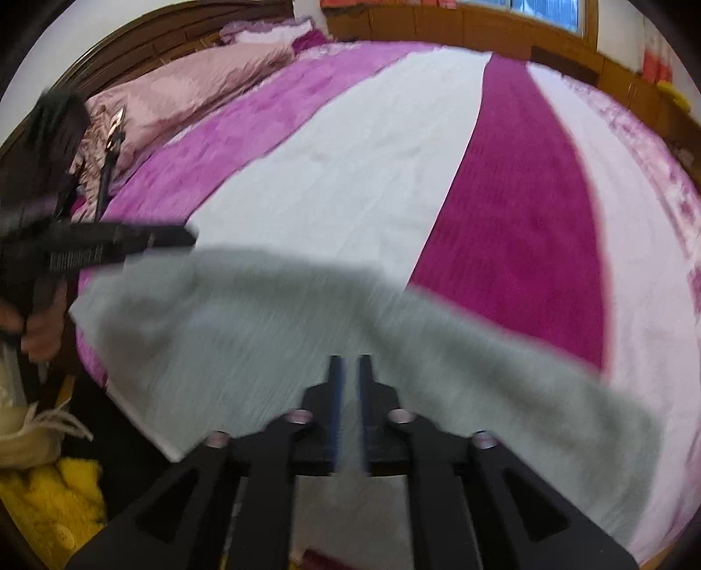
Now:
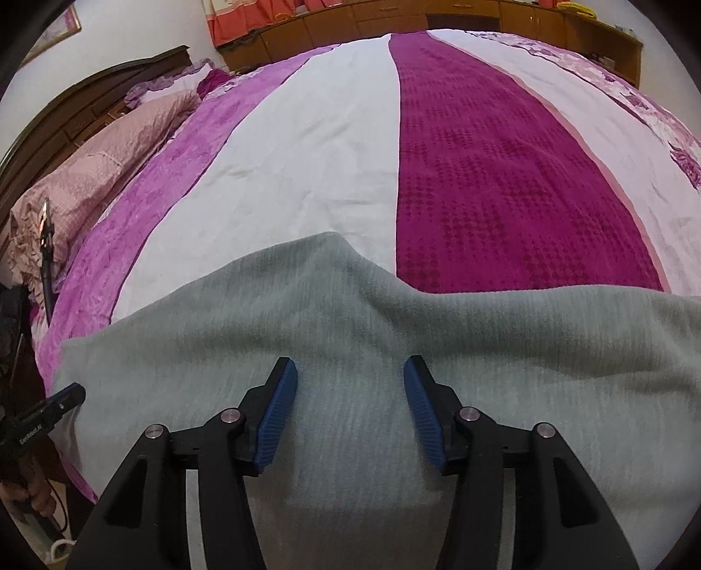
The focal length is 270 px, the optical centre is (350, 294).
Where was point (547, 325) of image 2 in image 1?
[488, 354]
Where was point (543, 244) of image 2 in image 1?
[517, 303]
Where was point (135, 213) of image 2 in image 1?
[211, 150]
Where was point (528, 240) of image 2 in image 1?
[507, 296]
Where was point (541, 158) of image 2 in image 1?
[555, 236]
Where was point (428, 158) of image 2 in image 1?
[467, 205]
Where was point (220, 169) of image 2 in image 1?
[302, 143]
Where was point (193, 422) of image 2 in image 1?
[238, 336]
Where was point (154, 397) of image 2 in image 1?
[208, 311]
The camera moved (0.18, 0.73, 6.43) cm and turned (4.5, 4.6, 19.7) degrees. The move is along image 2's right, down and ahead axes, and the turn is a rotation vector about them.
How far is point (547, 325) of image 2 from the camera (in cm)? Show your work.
Match in image 1: (488, 354)
Lens distortion: too large to triangulate
Depth ≈ 8.9 cm
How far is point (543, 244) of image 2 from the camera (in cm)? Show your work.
Match in image 1: (517, 303)
Lens distortion: too large to triangulate
Depth ≈ 11.7 cm
